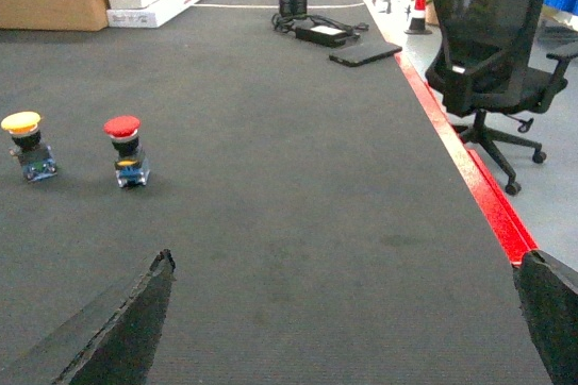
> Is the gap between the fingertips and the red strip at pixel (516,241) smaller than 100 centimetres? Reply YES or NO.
YES.
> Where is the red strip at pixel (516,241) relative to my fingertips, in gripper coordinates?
20.7 centimetres right, 21.8 centimetres down, 27.0 centimetres forward.
